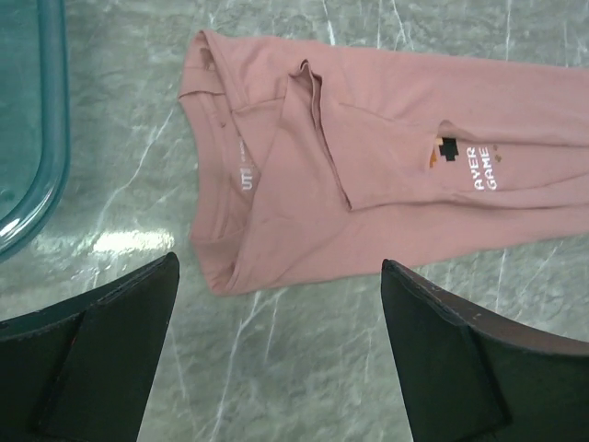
range to the surface at (300,32): 384 millimetres.
depth order the surface at (98,155) vs the surface at (28,425) - farther: The surface at (98,155).
the surface at (221,30) distance to camera: 355 millimetres.
closest to lens, the surface at (244,74) or the surface at (483,68): The surface at (244,74).
the surface at (274,108) depth from viewpoint: 353 millimetres.
